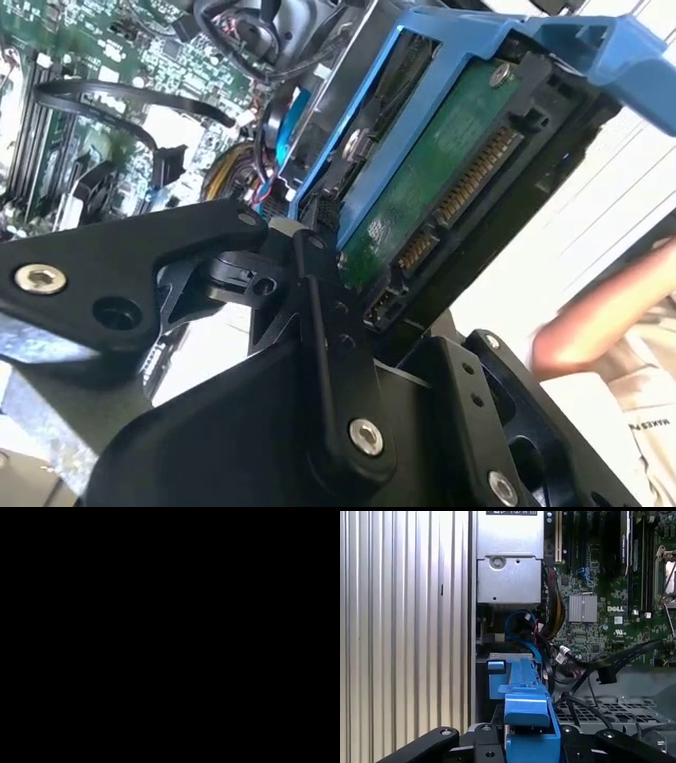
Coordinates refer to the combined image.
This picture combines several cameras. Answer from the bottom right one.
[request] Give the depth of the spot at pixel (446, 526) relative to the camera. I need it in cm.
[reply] 39.8
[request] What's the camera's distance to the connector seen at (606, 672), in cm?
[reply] 18.9
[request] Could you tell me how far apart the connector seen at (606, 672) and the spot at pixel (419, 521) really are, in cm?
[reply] 38.0
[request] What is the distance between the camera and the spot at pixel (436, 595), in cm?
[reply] 39.9
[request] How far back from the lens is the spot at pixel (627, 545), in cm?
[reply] 30.5
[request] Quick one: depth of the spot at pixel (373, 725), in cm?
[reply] 40.0
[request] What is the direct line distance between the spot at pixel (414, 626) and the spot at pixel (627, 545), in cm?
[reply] 33.8
